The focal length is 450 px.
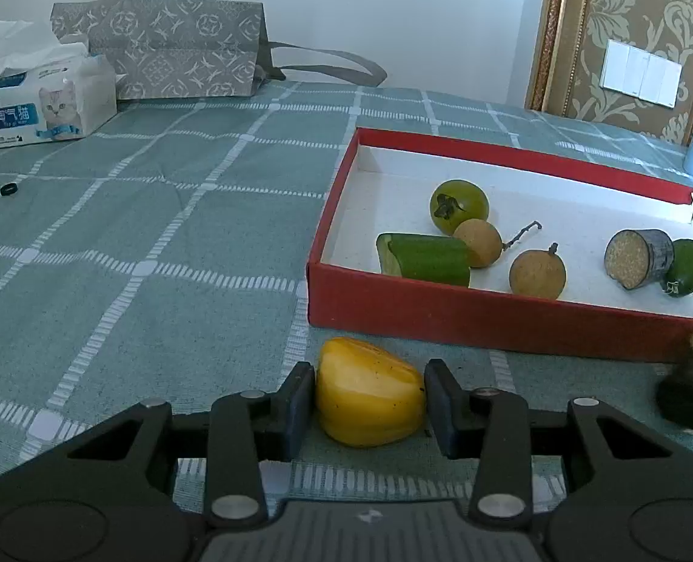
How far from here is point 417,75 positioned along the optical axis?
2.477ft

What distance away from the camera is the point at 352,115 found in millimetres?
471

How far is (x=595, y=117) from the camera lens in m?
0.683

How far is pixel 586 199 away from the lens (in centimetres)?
32.8

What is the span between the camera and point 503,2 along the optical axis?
66.4cm

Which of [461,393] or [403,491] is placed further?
[403,491]

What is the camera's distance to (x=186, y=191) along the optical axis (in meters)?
0.303

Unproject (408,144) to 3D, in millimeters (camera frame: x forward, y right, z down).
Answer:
(332, 47, -104)

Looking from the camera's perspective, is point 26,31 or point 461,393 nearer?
point 461,393

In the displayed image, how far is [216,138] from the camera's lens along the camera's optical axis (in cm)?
39.2

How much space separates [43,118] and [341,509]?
0.475 metres

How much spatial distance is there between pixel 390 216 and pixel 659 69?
717mm

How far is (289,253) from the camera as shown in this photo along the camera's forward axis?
9.84 inches

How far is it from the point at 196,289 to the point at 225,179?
5.25 inches

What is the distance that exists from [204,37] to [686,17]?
2.678ft

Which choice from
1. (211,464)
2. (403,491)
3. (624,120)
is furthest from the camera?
(624,120)

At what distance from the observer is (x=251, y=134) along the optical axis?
1.335ft

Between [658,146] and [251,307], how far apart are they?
26.31 inches

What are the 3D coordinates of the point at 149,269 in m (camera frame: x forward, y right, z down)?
(0.227, -0.106, -0.006)

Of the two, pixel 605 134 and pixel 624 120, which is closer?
pixel 605 134

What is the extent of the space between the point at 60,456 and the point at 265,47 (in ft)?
1.885

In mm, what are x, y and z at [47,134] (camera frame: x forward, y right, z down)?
(377, -311, -148)

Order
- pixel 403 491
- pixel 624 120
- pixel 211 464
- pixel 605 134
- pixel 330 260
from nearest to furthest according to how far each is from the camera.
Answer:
pixel 211 464
pixel 403 491
pixel 330 260
pixel 605 134
pixel 624 120
